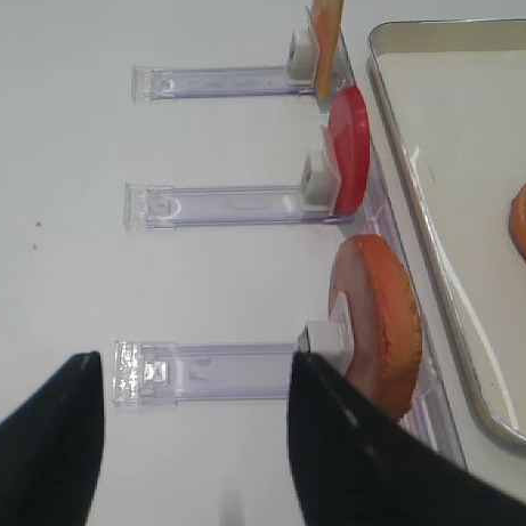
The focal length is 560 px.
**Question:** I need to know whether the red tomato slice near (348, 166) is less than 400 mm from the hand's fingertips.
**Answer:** yep

